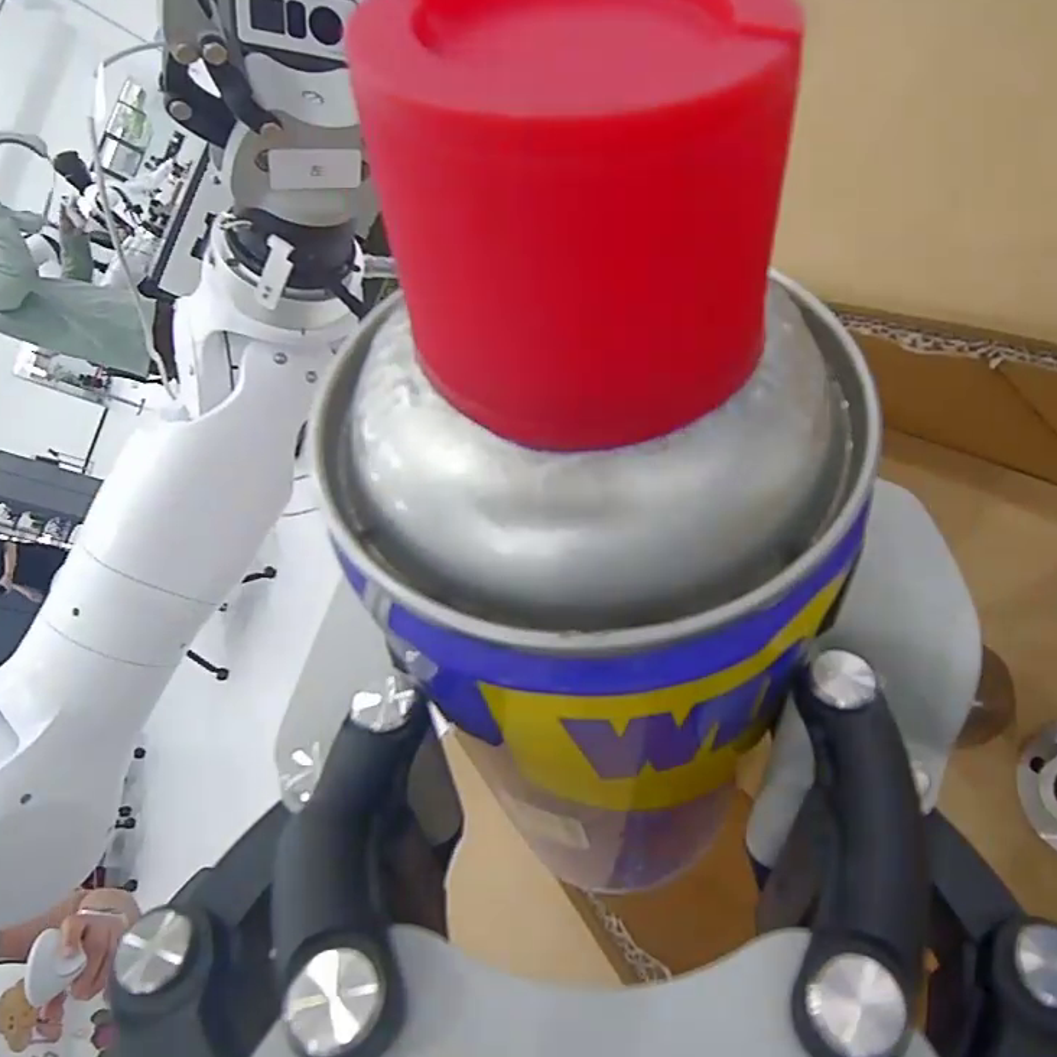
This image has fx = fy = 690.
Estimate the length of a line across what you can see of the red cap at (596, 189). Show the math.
Real span ≈ 3.2 cm
Opposite edges: (388, 222), (784, 160)
Apparent span = √((784 − 388)² + (222 − 160)²) = 401 px
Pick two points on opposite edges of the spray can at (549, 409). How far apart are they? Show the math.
Real span ≈ 6.4 cm
Opposite edges: (323, 390), (878, 438)
Apparent span = √((878 − 323)² + (438 − 390)²) = 557 px
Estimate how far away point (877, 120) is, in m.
0.19
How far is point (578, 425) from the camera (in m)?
0.06
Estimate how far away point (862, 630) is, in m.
0.10
